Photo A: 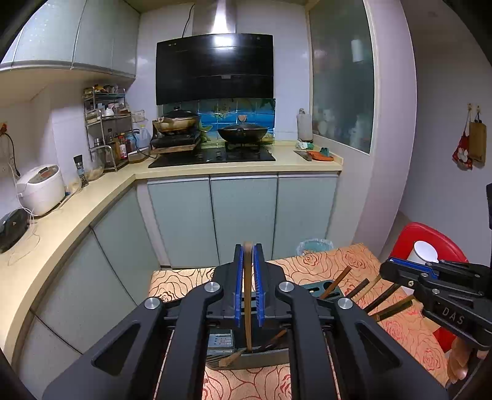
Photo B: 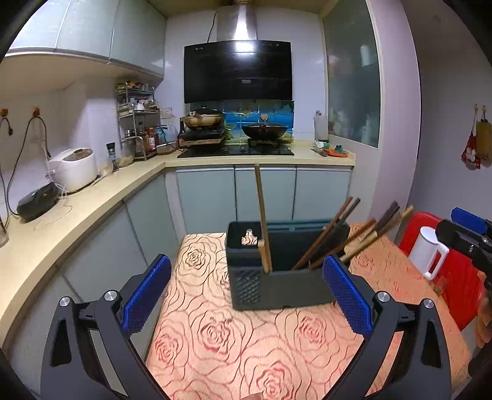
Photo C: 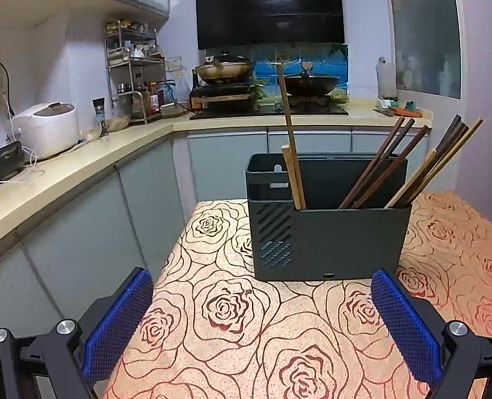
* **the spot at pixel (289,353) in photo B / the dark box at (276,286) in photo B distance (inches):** 5
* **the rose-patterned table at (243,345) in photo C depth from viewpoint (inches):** 11
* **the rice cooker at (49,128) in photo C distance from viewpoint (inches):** 31
